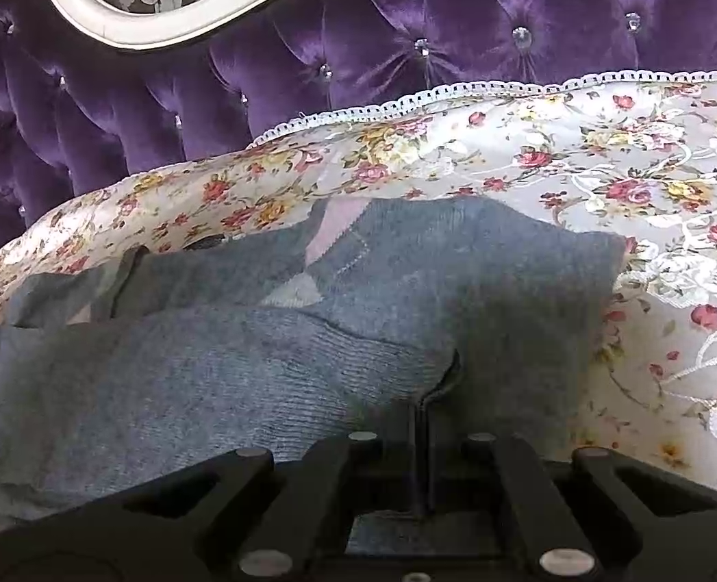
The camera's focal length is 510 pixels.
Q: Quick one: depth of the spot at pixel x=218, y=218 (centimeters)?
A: around 34.4 cm
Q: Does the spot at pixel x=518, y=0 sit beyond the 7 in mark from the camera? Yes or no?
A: yes
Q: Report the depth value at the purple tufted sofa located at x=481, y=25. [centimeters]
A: around 35.4 cm
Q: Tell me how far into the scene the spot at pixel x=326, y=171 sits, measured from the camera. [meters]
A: around 0.331 m
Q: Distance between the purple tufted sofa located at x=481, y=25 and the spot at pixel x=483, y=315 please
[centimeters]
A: around 29.2 cm
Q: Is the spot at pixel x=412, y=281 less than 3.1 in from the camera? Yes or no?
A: no
